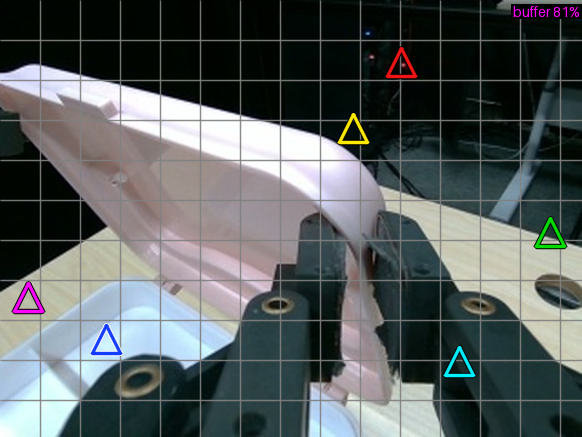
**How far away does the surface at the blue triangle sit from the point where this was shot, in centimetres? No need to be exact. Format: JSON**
{"estimate_cm": 42}

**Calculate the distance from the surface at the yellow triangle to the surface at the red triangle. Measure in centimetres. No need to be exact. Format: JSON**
{"estimate_cm": 55}

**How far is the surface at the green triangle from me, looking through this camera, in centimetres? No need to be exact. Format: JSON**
{"estimate_cm": 136}

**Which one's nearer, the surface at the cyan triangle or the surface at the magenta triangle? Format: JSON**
{"estimate": "surface at the cyan triangle"}

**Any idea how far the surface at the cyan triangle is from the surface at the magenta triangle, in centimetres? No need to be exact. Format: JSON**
{"estimate_cm": 55}

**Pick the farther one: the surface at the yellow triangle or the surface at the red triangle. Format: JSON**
{"estimate": "surface at the red triangle"}

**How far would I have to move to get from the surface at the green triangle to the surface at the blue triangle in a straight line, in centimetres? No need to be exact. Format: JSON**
{"estimate_cm": 148}

